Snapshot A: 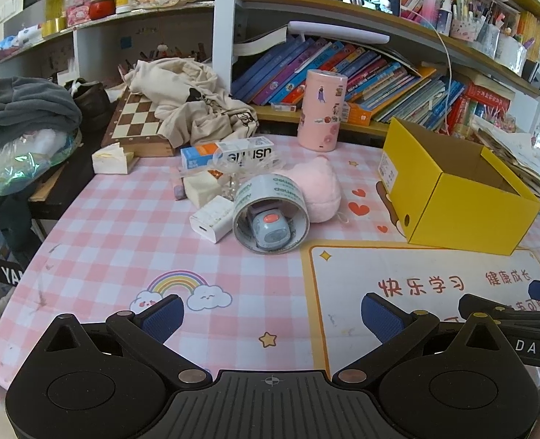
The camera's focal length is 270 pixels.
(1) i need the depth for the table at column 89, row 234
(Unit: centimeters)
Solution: about 31.6 centimeters
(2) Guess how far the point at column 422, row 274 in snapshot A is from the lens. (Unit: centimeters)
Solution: about 30.8 centimeters
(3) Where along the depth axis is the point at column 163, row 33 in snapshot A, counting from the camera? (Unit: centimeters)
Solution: about 67.5 centimeters
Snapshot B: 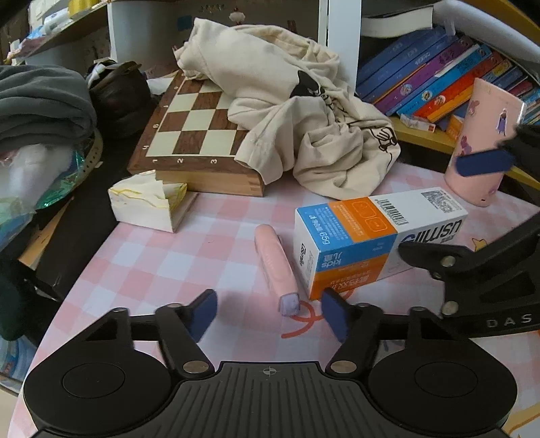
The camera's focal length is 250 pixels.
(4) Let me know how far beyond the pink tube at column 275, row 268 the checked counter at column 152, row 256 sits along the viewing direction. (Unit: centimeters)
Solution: about 3.6 centimeters
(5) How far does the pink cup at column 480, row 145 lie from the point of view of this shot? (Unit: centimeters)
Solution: about 21.7 centimeters
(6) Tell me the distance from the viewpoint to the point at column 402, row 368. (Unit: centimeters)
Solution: about 5.4 centimeters
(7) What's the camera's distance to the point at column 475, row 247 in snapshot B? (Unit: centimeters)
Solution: about 20.6 centimeters
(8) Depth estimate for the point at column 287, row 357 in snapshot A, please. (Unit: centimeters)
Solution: about 22.2 centimeters
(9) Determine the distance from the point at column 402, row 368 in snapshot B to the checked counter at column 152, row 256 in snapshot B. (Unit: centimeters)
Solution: about 20.1 centimeters
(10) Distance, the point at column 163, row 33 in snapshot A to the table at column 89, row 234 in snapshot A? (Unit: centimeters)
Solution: about 71.5 centimeters
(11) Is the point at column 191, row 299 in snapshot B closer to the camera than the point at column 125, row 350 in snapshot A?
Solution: no
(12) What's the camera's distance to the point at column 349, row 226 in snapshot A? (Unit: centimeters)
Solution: about 37.2 centimeters
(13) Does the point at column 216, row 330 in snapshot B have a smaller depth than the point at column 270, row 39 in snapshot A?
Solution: yes
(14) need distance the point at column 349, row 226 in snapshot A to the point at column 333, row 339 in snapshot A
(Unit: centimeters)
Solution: about 17.7 centimeters
